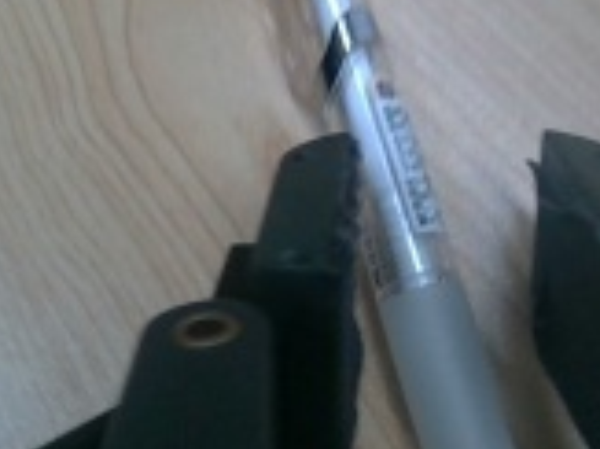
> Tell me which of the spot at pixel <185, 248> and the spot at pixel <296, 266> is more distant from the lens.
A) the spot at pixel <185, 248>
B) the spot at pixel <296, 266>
A
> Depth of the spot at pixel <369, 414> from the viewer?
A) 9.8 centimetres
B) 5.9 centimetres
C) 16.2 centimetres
A
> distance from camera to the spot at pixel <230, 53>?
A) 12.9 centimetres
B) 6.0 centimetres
A
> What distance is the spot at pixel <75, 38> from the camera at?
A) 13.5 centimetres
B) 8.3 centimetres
A
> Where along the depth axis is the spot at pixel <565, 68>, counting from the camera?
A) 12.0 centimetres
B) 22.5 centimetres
A
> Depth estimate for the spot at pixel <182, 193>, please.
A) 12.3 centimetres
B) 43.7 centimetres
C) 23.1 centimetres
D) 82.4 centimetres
A
